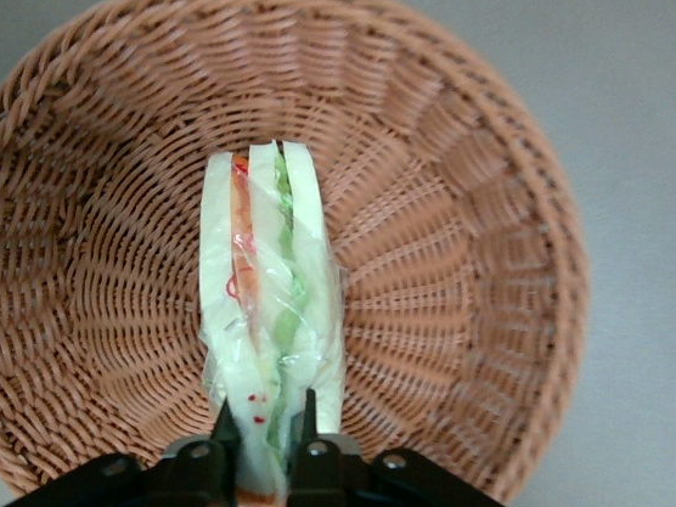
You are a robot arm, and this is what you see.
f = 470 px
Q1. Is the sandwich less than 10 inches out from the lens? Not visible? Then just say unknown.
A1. Yes

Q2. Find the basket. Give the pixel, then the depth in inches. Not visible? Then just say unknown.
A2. (471, 238), 9.7 inches

